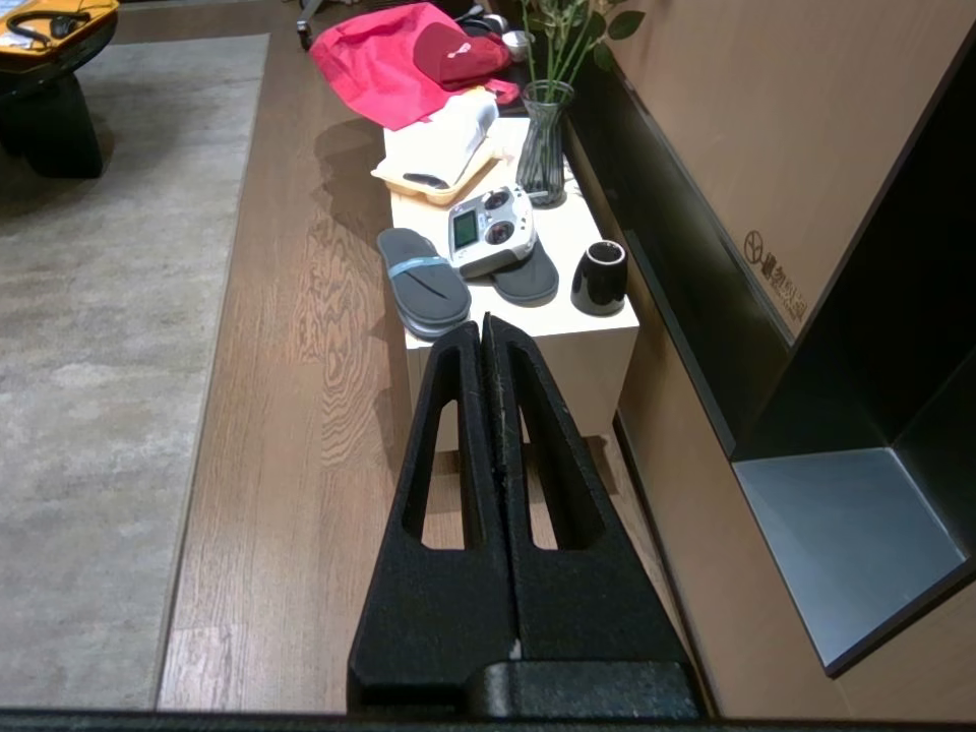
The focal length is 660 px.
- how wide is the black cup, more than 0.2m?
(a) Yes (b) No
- b
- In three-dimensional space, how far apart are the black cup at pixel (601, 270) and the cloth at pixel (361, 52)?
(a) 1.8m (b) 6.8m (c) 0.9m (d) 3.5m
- c
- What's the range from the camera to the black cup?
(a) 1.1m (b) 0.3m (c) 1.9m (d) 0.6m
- a
